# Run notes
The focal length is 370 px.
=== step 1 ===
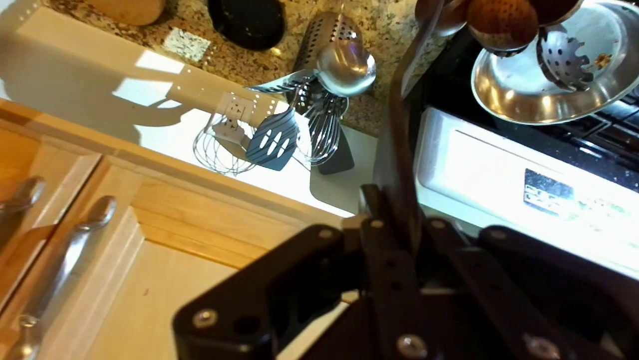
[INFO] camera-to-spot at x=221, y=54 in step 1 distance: 30.9 in
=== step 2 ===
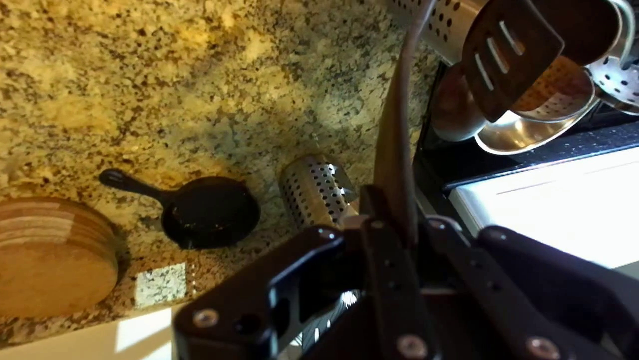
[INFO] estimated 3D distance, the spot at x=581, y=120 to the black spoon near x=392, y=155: 31.3 in
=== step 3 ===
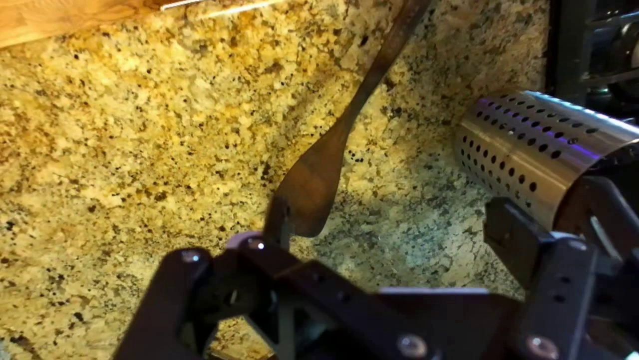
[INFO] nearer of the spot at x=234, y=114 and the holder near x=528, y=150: the holder near x=528, y=150
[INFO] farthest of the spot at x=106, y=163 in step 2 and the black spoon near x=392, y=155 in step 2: the spot at x=106, y=163 in step 2
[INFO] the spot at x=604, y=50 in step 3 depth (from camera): 16.3 in
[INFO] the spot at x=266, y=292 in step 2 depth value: 3.6 in
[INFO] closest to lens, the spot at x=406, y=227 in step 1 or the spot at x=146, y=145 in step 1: the spot at x=406, y=227 in step 1
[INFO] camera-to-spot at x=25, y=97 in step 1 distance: 24.8 in
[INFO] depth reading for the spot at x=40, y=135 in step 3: 14.9 in
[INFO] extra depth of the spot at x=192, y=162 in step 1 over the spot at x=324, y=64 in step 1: 5.4 in
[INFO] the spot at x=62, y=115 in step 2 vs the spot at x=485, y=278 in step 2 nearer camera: the spot at x=485, y=278 in step 2
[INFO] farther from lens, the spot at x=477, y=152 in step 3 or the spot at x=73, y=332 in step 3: the spot at x=73, y=332 in step 3
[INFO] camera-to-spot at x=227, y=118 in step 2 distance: 20.4 in
